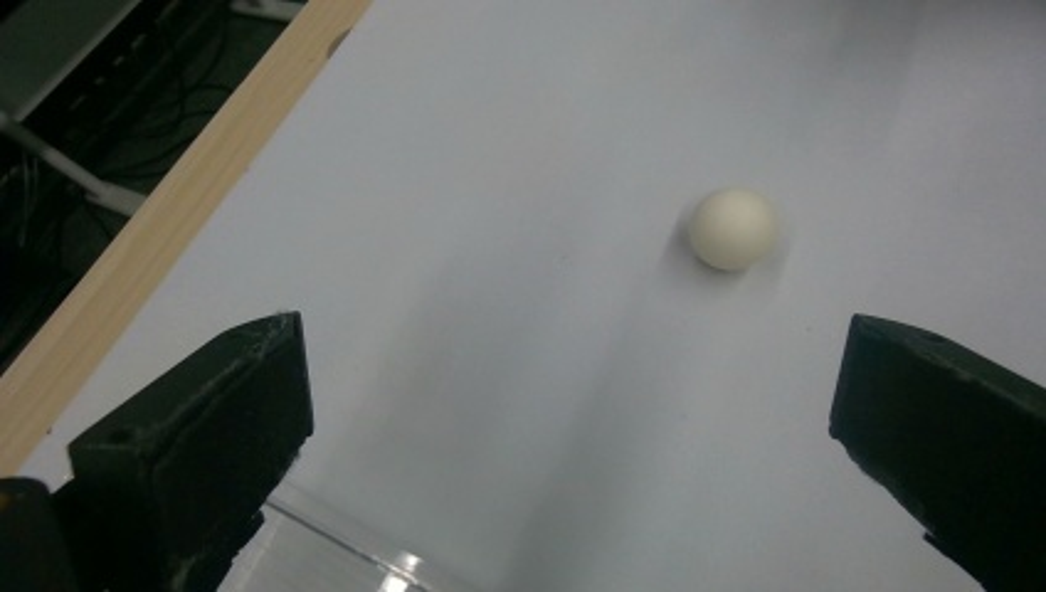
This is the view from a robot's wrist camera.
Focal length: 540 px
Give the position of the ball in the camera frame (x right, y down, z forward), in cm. (9.7, -3.1, 24.6)
